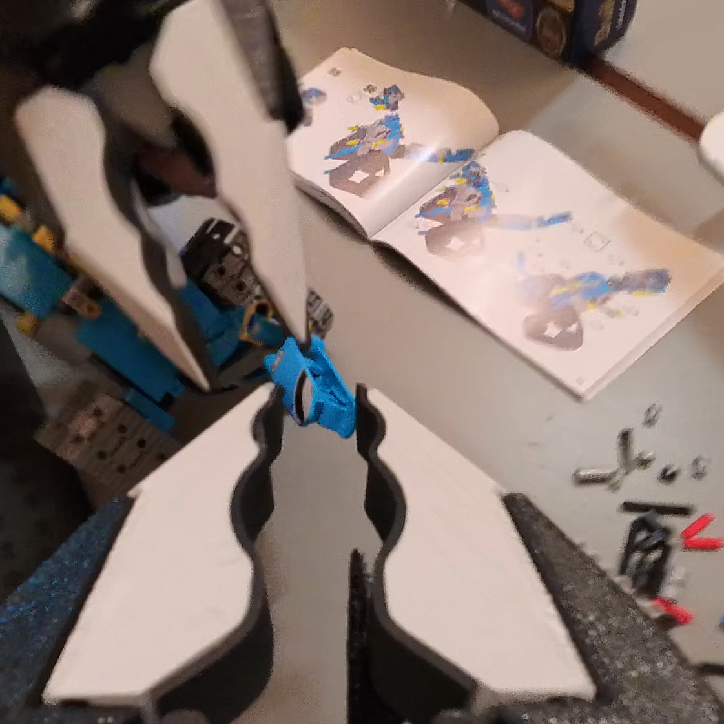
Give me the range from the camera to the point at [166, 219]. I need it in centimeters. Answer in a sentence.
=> Looking through the camera, the point at [166, 219] is about 43.5 centimeters away.
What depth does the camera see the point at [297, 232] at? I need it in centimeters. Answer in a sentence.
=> Relative to the camera, the point at [297, 232] sits at a depth of 16.7 centimeters.
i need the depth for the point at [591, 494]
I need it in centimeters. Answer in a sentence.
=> Measured from the camera, the point at [591, 494] is 27.4 centimeters away.
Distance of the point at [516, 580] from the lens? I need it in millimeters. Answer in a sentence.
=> From the viewpoint of this photo, the point at [516, 580] is 75 millimeters away.
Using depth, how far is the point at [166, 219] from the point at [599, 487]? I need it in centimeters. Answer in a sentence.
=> The direct distance between the point at [166, 219] and the point at [599, 487] works out to 37.2 centimeters.
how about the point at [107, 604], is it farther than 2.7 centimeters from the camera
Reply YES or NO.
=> YES
